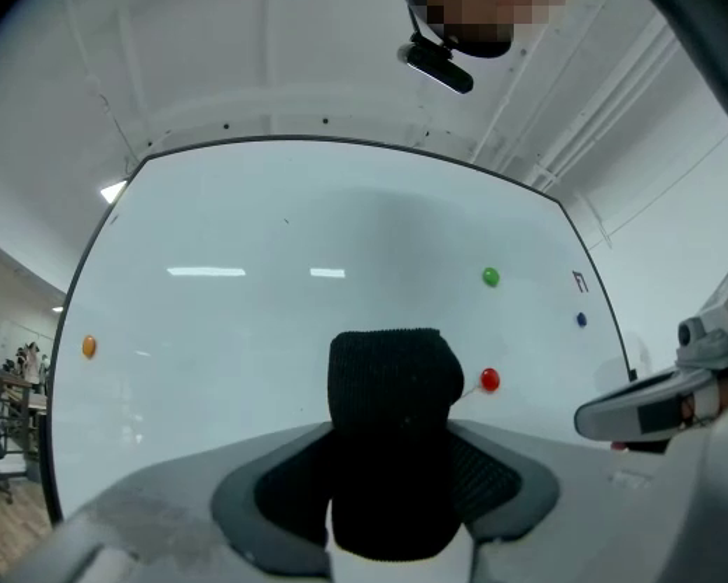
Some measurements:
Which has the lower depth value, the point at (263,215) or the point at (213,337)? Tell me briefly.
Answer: The point at (213,337).
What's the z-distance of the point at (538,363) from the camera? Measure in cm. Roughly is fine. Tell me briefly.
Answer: It's 25 centimeters away.
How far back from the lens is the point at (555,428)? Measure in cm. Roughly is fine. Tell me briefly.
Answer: Maybe 21 centimeters.
